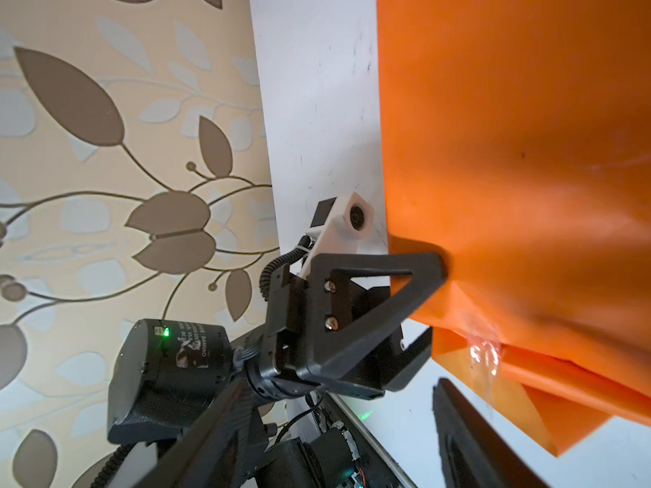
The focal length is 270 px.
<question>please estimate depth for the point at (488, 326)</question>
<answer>11.9 cm</answer>
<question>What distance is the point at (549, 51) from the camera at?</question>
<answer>7.8 cm</answer>
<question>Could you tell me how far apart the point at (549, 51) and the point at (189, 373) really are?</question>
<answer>22.5 cm</answer>
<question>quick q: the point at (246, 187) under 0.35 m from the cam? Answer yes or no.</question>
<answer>no</answer>
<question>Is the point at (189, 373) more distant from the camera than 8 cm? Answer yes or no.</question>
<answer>yes</answer>
